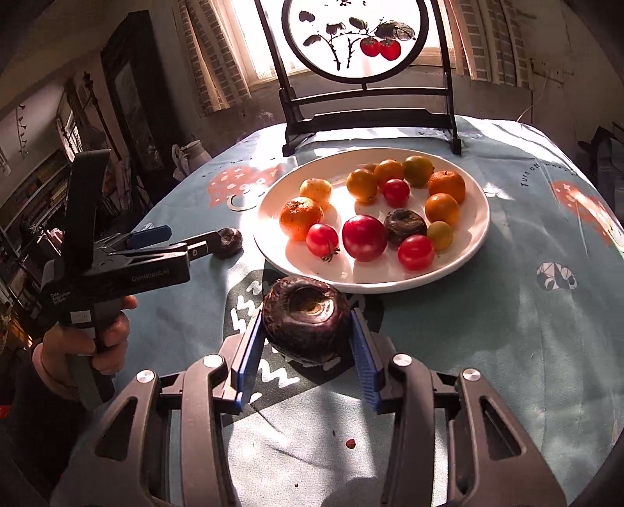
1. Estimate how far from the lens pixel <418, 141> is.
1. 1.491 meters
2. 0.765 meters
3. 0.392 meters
3
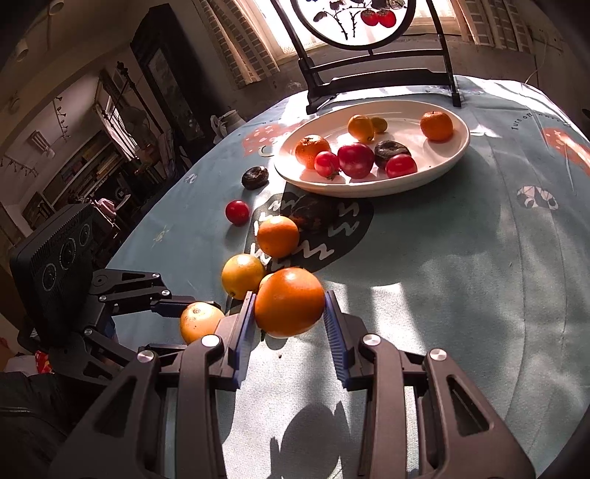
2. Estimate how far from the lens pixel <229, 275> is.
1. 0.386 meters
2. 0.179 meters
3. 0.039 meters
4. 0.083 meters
2
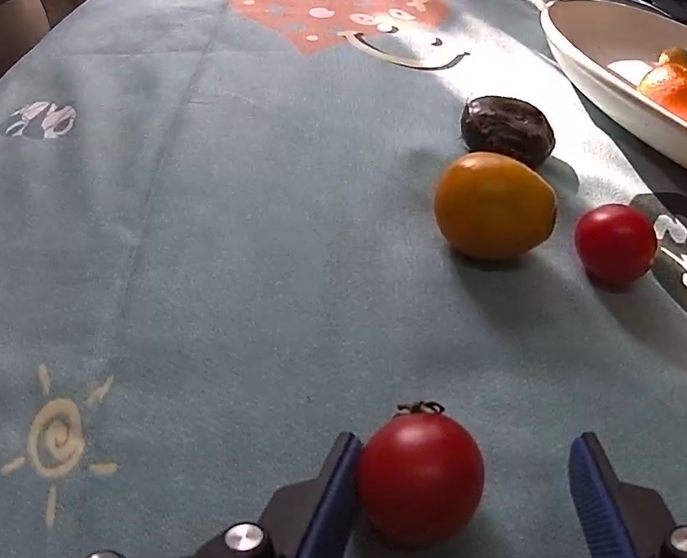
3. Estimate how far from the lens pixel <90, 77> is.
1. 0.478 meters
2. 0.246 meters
2
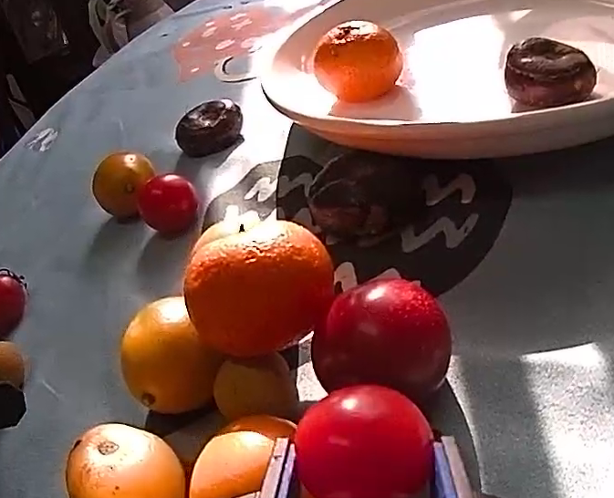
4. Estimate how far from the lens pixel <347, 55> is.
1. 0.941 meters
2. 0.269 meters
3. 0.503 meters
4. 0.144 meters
2
